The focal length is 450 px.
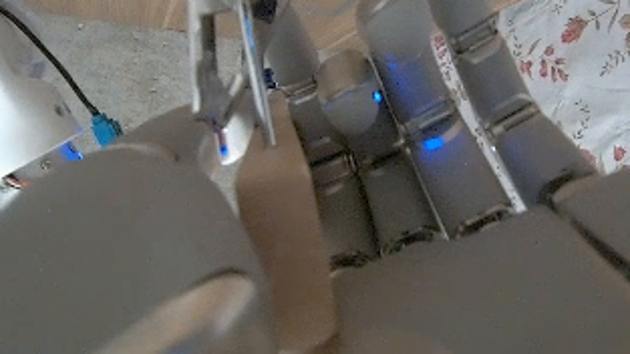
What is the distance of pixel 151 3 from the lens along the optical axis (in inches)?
29.99

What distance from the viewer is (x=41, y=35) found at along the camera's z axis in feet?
2.744

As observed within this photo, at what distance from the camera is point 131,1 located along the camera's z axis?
2.478ft

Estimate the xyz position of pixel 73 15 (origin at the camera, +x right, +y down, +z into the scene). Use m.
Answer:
(-0.428, -0.271, 0.834)

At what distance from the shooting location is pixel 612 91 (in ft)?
1.907

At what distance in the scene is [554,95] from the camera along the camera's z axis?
675 millimetres

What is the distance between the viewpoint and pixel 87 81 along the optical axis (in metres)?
0.862

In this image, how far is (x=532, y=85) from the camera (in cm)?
71.6

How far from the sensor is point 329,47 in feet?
3.299

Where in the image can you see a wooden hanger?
(288,232)
